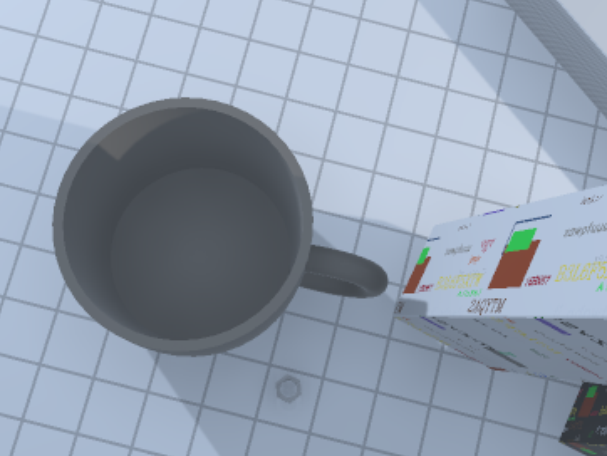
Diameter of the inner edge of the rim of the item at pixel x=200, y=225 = 8 cm
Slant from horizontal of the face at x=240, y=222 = 0 degrees
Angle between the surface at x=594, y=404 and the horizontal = 90 degrees
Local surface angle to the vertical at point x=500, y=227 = 14 degrees
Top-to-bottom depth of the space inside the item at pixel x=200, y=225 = 7 cm
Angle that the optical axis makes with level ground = 79 degrees
